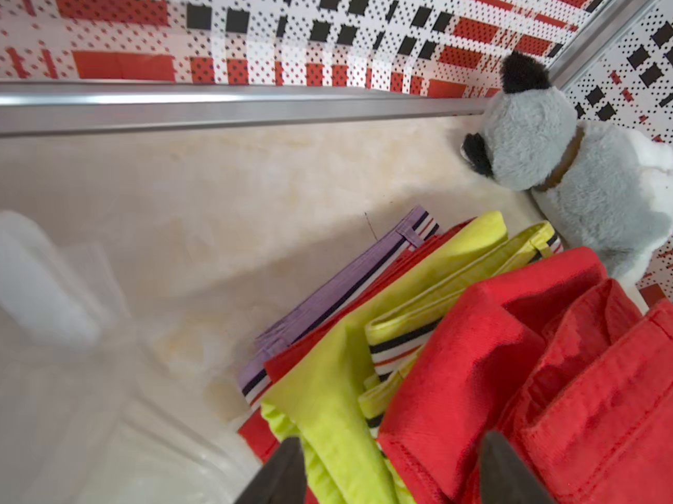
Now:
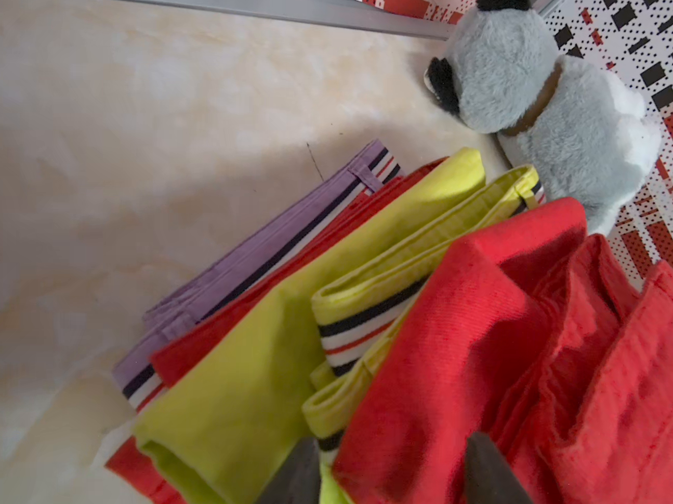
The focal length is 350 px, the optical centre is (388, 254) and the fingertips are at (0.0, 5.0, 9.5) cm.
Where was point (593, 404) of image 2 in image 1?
[558, 403]
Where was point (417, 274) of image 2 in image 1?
[443, 311]
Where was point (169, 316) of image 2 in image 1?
[271, 341]
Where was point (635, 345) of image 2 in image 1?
[611, 366]
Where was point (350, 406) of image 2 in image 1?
[387, 399]
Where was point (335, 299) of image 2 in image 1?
[380, 328]
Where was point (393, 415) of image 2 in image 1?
[416, 408]
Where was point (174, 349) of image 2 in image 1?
[276, 361]
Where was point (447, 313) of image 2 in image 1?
[455, 337]
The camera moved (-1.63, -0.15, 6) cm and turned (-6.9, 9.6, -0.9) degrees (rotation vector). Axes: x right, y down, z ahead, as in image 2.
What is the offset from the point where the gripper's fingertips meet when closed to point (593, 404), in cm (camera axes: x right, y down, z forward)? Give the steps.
In image 1: (558, 403)
Lens distortion: small
With the camera's turn undone = (558, 403) rotated by (6.9, -9.6, 0.9) degrees = (483, 350)
Shift in x = 483 - 593 = -110 px
Pixels from centre = 483 - 388 = 95 px
Depth = (focal length * move right - pixels from centre * move ahead) / shift = (350 * (-1.63) - 95 * 6) / (-110) = (-570.5 - 570) / (-110) = -1140.5 / (-110) = 10.4 cm
Right of the camera: about 6.1 cm
Down from the camera: about 4.2 cm
From the fingertips = (right, down, depth) - fingertips = (6.1, 4.2, 10.4) - (0.0, 5.0, 9.5) = (6.1, -0.8, 0.9) cm
Between the fingers? no
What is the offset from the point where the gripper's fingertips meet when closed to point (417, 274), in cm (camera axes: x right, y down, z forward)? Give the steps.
In image 1: (443, 311)
Lens distortion: small
With the camera's turn undone = (443, 311) rotated by (6.9, -9.6, 0.9) degrees = (383, 268)
Shift in x = 383 - 417 = -34 px
Pixels from centre = 383 - 388 = -5 px
Depth = (focal length * move right - pixels from centre * move ahead) / shift = (350 * (-1.63) - (-5) * 6) / (-34) = (-570.5 - (-30)) / (-34) = -540.5 / (-34) = 15.9 cm
Right of the camera = (x - centre x) * depth / focal length = (417 - 388) * 15.9 / 350 = 1.3 cm
Down from the camera = (y - centre y) * depth / focal length = (274 - 254) * 15.9 / 350 = 0.9 cm
From the fingertips = (right, down, depth) - fingertips = (1.3, 0.9, 15.9) - (0.0, 5.0, 9.5) = (1.3, -4.1, 6.4) cm
Between the fingers? no
